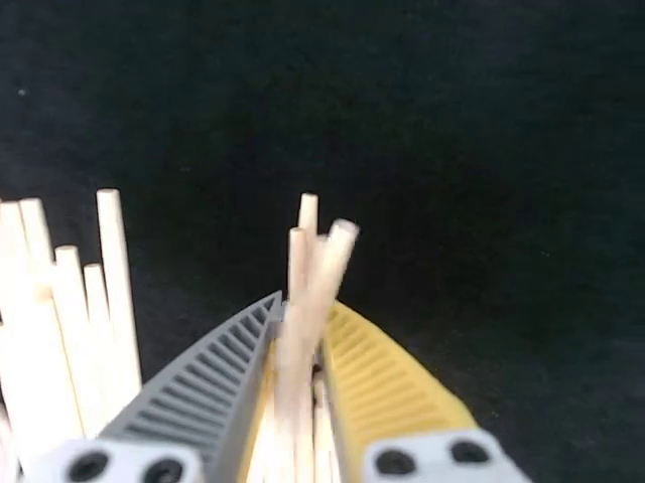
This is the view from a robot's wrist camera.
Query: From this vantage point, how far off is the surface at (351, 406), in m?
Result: Roughly 0.092 metres.
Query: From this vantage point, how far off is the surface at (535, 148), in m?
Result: Roughly 0.106 metres.
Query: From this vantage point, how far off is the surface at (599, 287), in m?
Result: Roughly 0.115 metres.
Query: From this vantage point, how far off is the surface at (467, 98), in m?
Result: Roughly 0.104 metres.
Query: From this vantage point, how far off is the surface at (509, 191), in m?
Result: Roughly 0.110 metres.
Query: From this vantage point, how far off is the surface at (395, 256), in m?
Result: Roughly 0.118 metres.
